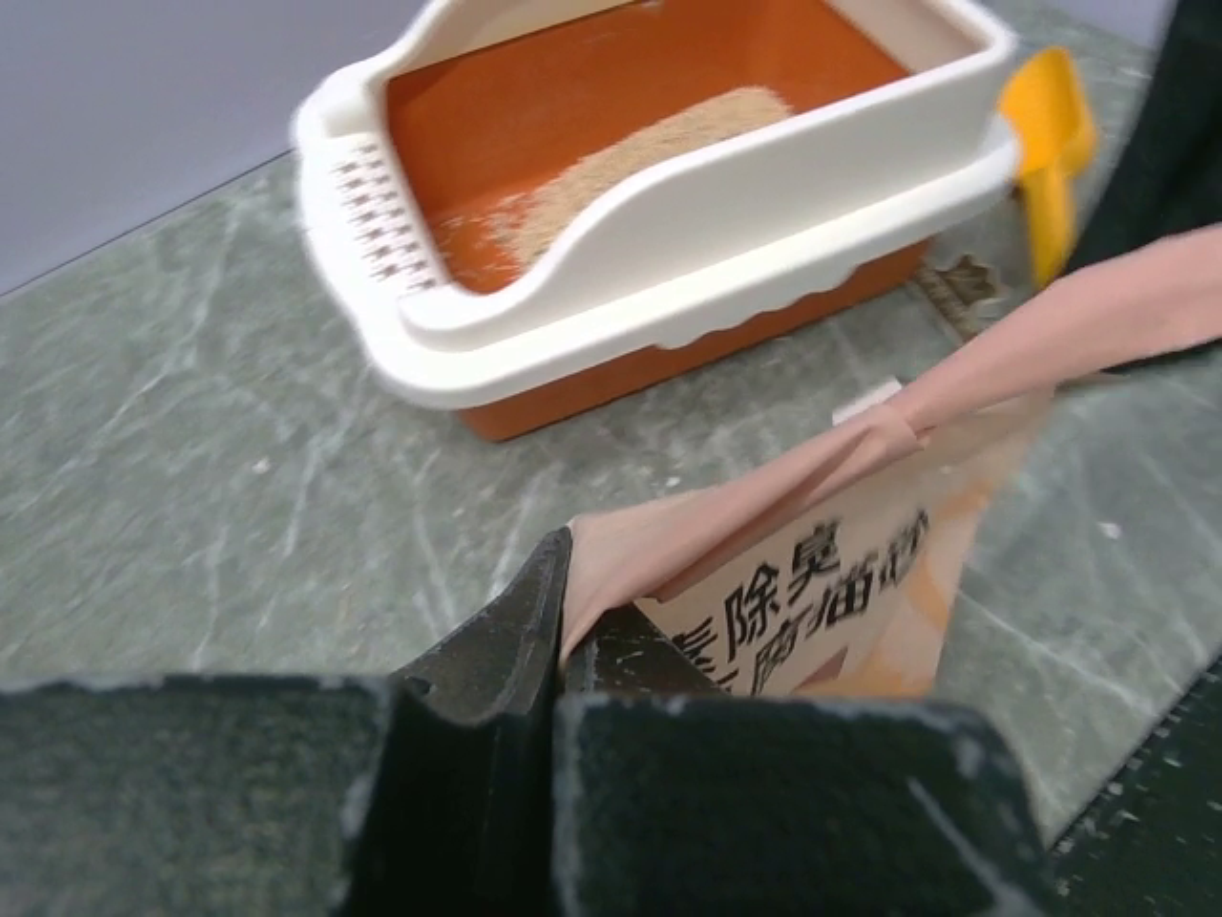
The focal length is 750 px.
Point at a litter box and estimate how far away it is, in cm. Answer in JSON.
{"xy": [829, 132], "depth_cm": 35.0}
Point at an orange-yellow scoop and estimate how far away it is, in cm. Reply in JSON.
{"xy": [1045, 106], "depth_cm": 51.8}
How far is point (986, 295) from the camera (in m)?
0.483
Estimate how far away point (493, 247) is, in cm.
54.6
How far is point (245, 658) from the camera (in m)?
0.406
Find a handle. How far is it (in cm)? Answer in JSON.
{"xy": [1045, 190], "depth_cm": 49.5}
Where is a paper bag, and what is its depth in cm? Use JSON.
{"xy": [804, 577], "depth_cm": 16.1}
